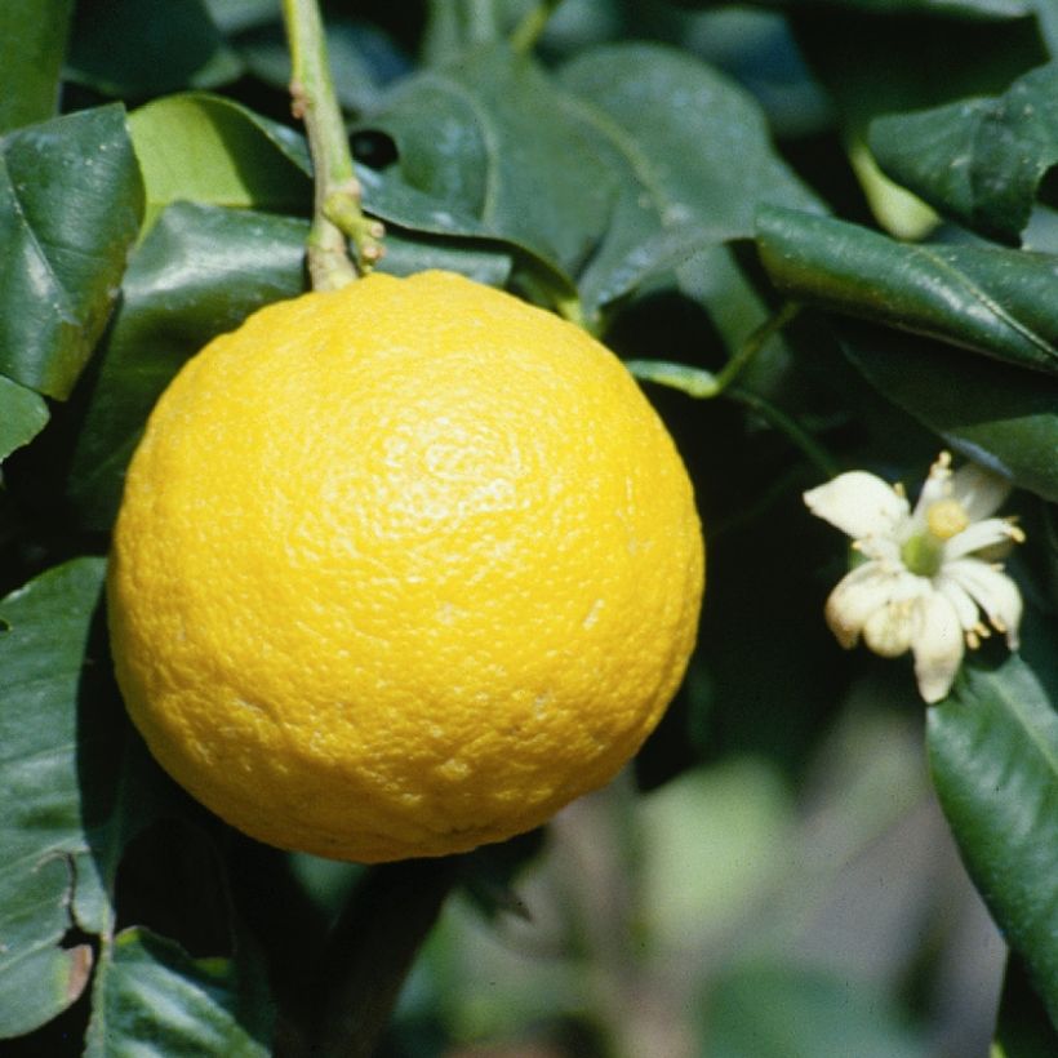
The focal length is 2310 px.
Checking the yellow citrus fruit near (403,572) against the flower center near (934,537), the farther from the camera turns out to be the flower center.
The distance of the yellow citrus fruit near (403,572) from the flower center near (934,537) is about 3.4 inches.
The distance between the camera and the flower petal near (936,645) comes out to 12.5 inches.
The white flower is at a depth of 12.8 inches.
